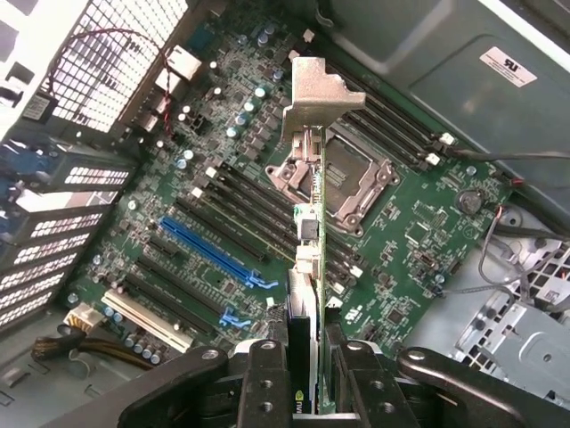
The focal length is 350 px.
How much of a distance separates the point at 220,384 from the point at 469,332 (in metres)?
0.322

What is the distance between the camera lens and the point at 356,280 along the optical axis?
31.6 centimetres

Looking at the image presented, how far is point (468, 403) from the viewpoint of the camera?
8.8 cm

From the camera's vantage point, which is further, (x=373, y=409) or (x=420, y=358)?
(x=420, y=358)

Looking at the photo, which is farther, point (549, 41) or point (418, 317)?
point (418, 317)

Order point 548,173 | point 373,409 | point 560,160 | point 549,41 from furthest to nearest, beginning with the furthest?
point 548,173 > point 560,160 > point 549,41 > point 373,409

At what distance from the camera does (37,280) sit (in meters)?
0.258

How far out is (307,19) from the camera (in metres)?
0.290

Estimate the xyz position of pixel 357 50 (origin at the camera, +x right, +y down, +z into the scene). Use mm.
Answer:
(62, -142, 294)

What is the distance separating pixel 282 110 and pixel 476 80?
14.6cm

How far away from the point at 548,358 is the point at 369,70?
25.8 cm

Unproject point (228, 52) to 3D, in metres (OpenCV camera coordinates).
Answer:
(-0.047, -0.141, 0.296)

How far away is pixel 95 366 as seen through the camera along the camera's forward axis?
0.923ft

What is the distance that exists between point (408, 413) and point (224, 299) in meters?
0.254

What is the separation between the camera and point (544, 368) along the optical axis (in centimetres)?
24.4

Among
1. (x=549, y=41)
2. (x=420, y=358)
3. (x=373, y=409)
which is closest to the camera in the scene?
(x=373, y=409)

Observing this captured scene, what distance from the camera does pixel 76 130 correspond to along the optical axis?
8.97 inches

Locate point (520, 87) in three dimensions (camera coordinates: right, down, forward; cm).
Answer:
(14.1, -7.8, 20.7)

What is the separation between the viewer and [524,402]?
81mm

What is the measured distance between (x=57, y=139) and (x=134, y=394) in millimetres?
177

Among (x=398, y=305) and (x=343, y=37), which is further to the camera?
(x=398, y=305)

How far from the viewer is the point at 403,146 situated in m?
0.304

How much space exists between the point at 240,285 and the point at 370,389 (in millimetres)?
238
